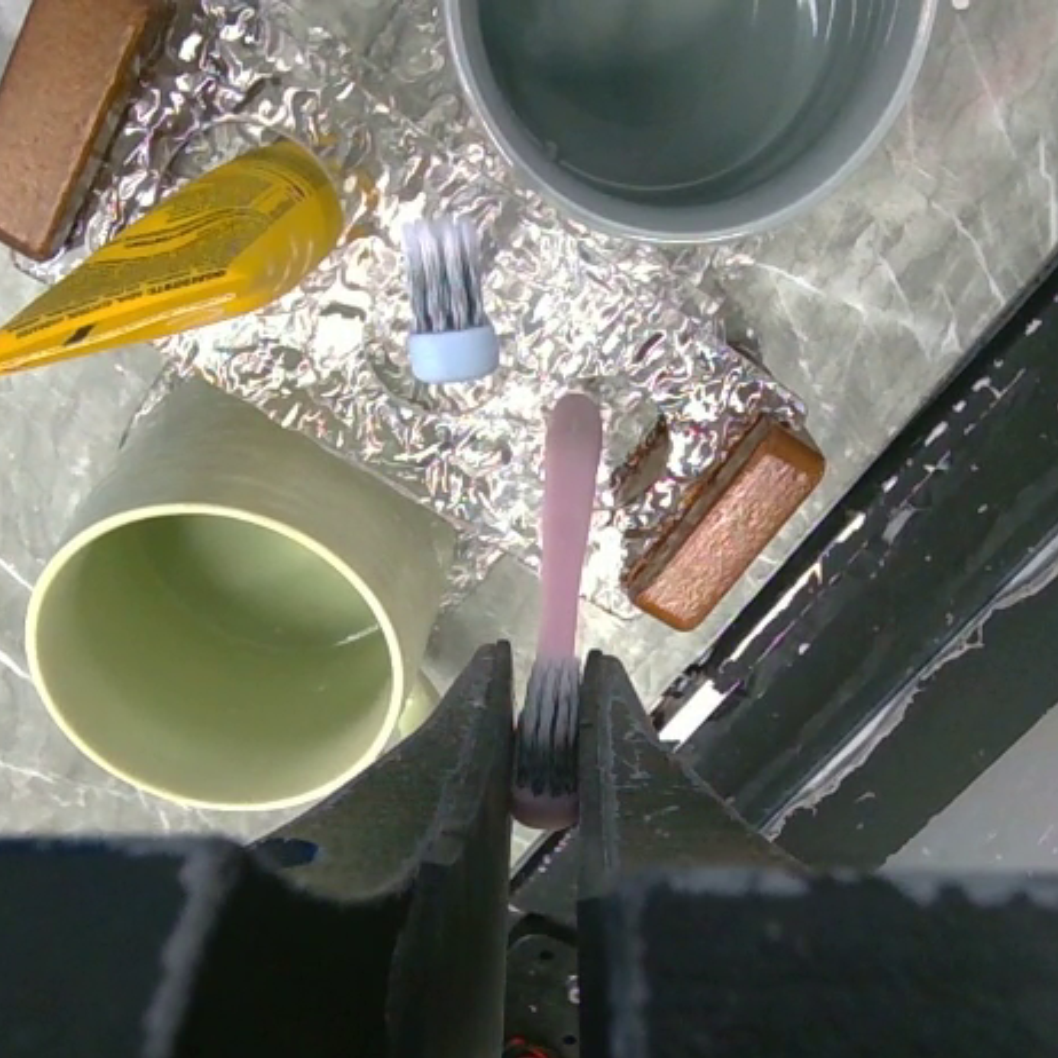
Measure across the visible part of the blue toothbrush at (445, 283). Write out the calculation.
Actual size ≈ 1.7 cm
Endpoints: (438, 216), (456, 380)
Size in the image = √((456 − 438)² + (380 − 216)²) = 165 px
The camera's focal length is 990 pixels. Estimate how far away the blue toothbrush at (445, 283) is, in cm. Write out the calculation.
Distance from the camera = focal length × actual size / size in the image = 990 × 1.7 / 165 = 10.2 cm
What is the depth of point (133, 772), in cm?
25.3
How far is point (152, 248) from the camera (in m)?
0.159
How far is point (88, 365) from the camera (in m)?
0.293
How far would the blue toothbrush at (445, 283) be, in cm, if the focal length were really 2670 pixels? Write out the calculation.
Distance from the camera = focal length × actual size / size in the image = 2670 × 1.7 / 165 = 27.5 cm
